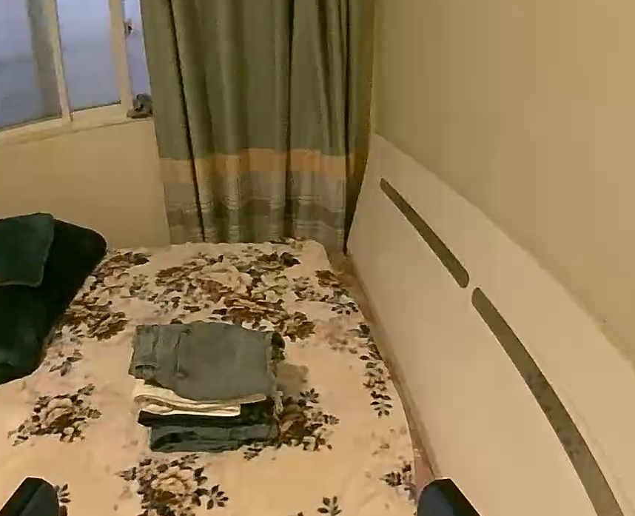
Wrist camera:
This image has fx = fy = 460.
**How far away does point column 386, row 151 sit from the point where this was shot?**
roughly 1.55 m

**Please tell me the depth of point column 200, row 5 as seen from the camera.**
roughly 1.50 m

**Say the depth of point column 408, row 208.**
roughly 1.33 m

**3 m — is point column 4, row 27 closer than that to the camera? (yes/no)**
yes

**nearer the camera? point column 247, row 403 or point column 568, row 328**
point column 568, row 328

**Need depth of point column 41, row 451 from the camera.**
roughly 0.81 m

